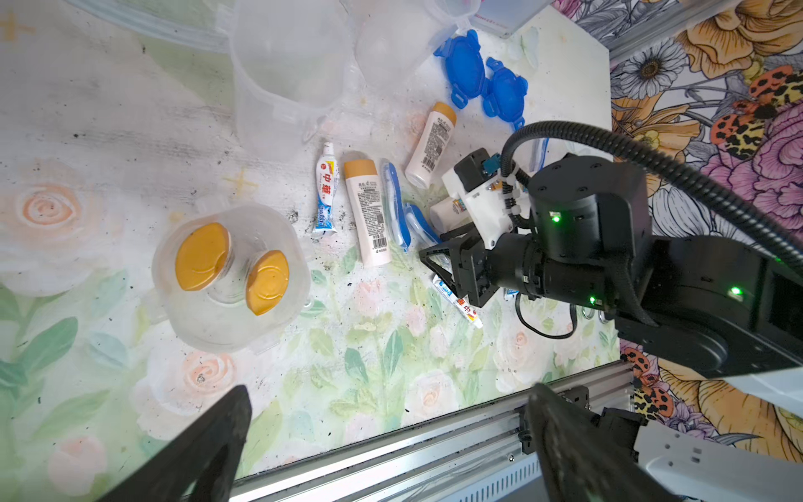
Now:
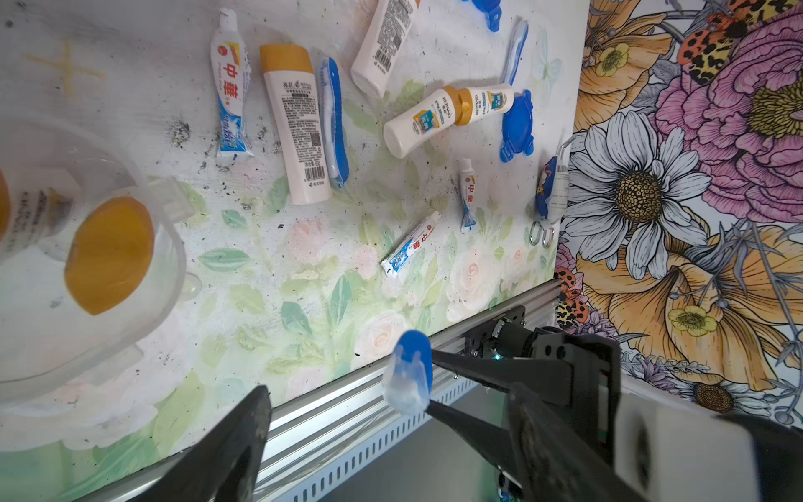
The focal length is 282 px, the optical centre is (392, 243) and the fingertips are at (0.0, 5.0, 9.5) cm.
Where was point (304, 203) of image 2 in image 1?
[369, 266]
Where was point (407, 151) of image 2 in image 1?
[449, 227]
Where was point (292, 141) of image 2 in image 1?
[364, 220]
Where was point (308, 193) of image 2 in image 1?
[374, 257]
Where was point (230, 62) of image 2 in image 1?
[327, 173]
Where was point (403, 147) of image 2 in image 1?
[445, 224]
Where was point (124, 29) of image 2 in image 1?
[271, 159]
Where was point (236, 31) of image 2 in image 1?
[333, 154]
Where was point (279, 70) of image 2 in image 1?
[356, 176]
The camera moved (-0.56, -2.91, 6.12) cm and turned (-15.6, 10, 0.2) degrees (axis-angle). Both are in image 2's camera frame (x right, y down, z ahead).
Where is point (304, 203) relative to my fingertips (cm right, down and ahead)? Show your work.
Same point in image 1: (369, 266)
Lens distortion: small, but non-square pixels can throw off triangulation
Depth ~ 24.9 cm
Right of the camera ~ -7.8 cm
Down from the camera ~ -3.3 cm
From the fingertips = (right, down, depth) - fingertips = (-7.8, -3.3, 24.9) - (0.0, 5.0, 9.5) = (-7.8, -8.3, 15.4) cm
If I closed now, would that point be between the fingertips? no
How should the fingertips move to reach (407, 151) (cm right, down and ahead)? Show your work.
Same point in image 1: (449, 227)
Lens distortion: small
Corrected for the turn = (449, 227) rotated by (15.6, -10, -0.2) degrees = (400, 148)
Parallax in x = 400 - 407 = -7 px, too small to triangulate
Depth ~ 31.3 cm
Right of the camera ~ 1.7 cm
Down from the camera ~ -9.5 cm
From the fingertips = (right, down, depth) - fingertips = (1.7, -9.5, 31.3) - (0.0, 5.0, 9.5) = (1.7, -14.5, 21.8) cm
If I closed now, would that point be between the fingertips? no
